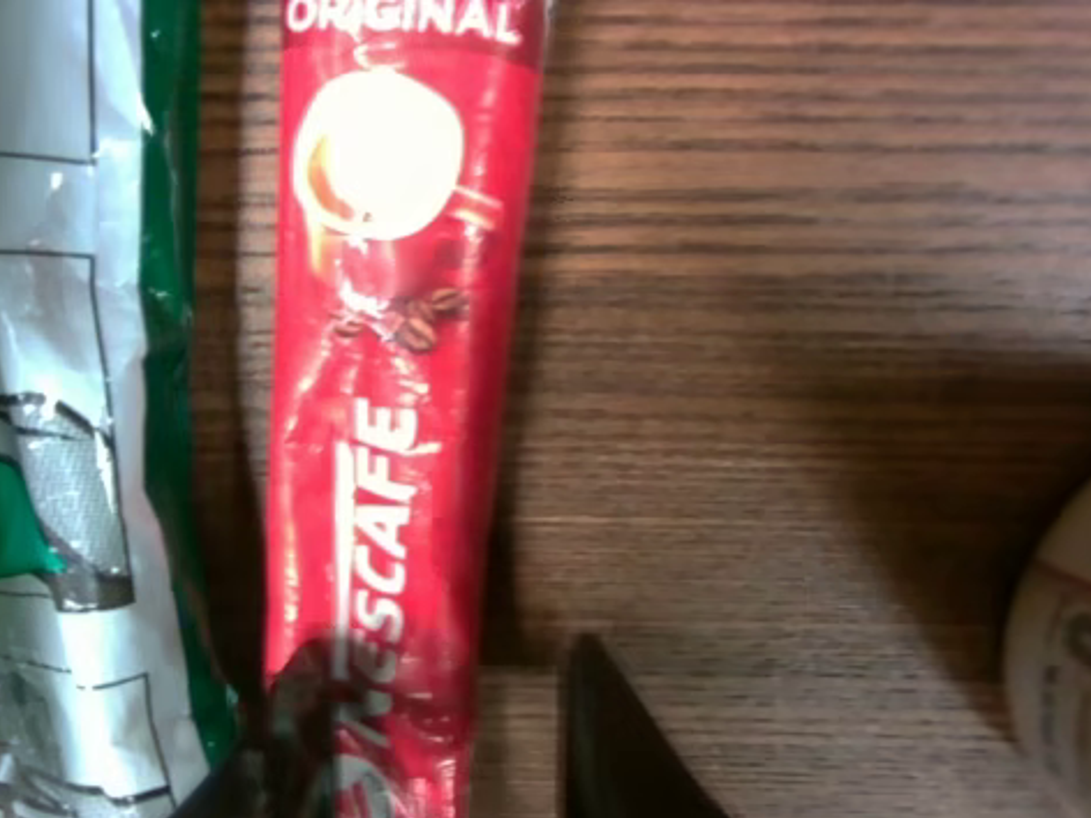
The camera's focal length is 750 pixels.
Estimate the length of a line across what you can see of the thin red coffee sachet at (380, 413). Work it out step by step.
Actual size ≈ 2.6 cm
Endpoints: (273, 410), (500, 417)
Size in the image = √((500 - 273)² + (417 - 410)²) = 227 px
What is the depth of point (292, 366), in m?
0.09
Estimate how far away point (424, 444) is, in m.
0.09
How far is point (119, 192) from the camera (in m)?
0.08
